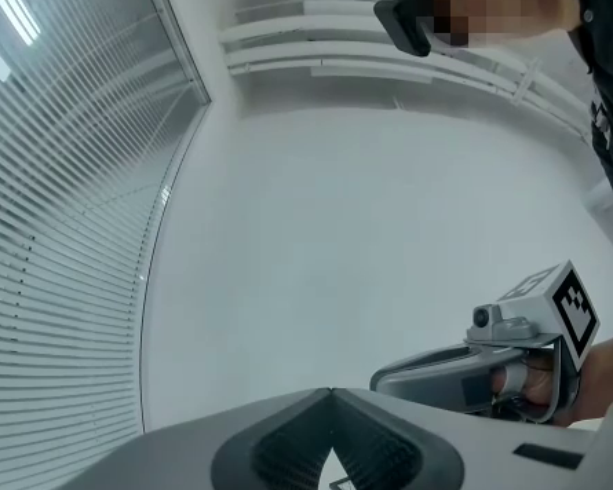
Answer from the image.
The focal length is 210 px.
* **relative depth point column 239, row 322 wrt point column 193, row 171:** -19 centimetres
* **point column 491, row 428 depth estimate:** 3 centimetres
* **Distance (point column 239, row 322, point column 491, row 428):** 78 centimetres
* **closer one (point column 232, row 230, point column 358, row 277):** point column 358, row 277
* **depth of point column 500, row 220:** 85 centimetres
